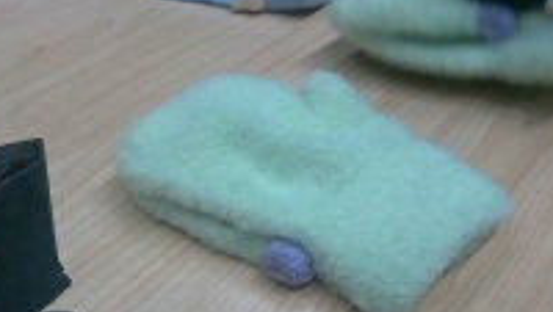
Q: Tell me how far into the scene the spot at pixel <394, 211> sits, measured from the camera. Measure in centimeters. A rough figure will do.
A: 17 cm
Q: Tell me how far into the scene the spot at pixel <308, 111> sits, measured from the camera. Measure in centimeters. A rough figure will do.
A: 21 cm
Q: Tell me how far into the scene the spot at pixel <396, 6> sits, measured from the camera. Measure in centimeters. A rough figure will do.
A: 25 cm
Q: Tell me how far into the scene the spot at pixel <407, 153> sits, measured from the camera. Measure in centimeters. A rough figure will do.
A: 19 cm
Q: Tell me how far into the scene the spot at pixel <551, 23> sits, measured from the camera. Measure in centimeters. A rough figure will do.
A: 24 cm
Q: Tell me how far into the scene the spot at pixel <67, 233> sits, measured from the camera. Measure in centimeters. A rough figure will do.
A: 19 cm
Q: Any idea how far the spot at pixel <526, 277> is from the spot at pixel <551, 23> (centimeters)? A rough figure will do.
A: 12 cm
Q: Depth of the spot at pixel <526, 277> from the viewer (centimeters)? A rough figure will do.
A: 17 cm
